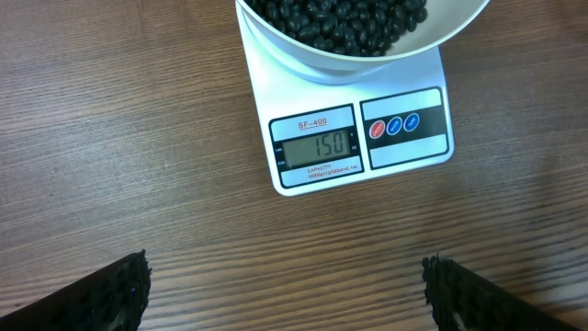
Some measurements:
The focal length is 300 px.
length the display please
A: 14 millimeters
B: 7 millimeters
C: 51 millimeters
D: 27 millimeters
C
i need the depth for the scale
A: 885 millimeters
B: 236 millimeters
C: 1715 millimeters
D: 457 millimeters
B
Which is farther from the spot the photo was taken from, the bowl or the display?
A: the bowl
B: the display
B
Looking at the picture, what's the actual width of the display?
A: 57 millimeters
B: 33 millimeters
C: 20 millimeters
C
